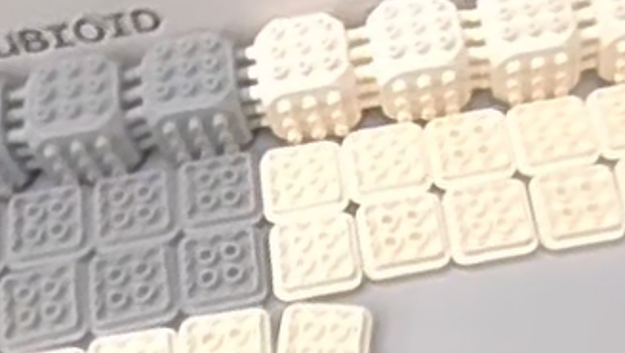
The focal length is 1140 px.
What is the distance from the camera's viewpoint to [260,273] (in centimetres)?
36.7

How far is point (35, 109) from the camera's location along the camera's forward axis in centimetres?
38.1

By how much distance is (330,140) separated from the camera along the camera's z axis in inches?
15.26

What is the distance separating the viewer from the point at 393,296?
0.36 meters

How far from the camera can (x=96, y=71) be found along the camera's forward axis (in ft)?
1.26

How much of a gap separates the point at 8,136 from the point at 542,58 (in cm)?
17.3

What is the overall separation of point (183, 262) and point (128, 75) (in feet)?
0.21

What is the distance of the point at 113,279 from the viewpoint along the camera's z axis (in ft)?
1.23

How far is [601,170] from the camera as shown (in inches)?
14.24

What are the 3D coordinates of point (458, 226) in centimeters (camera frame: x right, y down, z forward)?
(4.6, 1.6, 36.1)

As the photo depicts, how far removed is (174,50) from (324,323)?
0.10 m

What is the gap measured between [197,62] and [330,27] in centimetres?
4.5

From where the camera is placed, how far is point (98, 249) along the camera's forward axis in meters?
0.38

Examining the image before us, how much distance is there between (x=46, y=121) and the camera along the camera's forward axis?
0.38m

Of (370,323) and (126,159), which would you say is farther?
(126,159)

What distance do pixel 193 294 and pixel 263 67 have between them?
7.5cm

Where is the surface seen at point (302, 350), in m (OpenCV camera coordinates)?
(-0.003, 0.052, 0.350)

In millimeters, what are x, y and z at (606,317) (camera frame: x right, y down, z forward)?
(91, 44, 345)

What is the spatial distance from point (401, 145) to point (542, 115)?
0.159 ft
